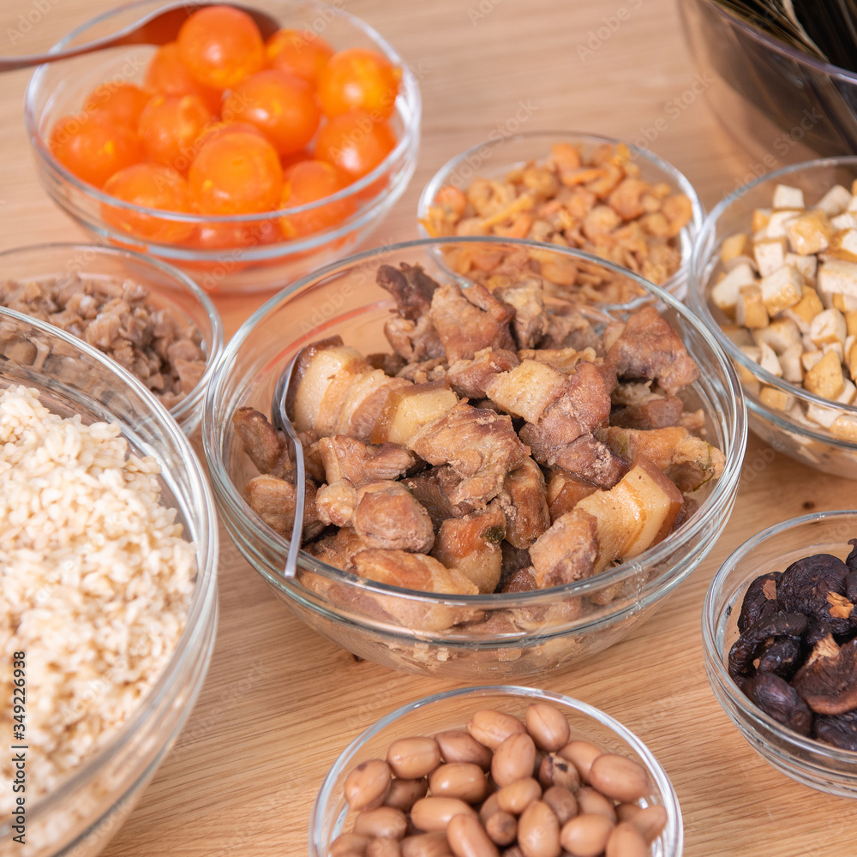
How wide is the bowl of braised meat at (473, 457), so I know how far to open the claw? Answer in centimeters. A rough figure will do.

18 centimeters

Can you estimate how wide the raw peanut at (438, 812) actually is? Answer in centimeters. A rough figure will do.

1 centimeter

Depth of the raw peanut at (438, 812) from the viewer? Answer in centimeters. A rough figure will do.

40 centimeters

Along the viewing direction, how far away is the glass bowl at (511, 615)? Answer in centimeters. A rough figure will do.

42 centimeters

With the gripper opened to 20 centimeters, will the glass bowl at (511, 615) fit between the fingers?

yep

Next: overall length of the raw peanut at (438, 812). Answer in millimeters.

18 millimeters

